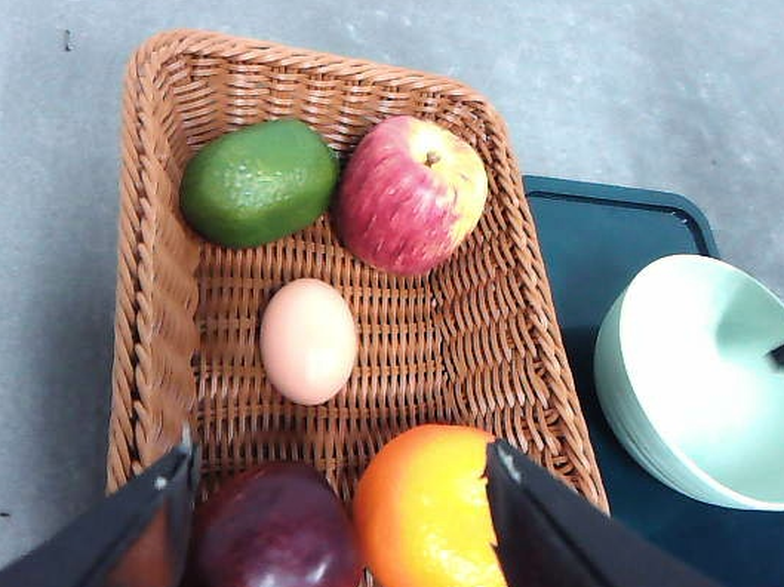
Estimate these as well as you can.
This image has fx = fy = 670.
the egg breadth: 1.7 in.
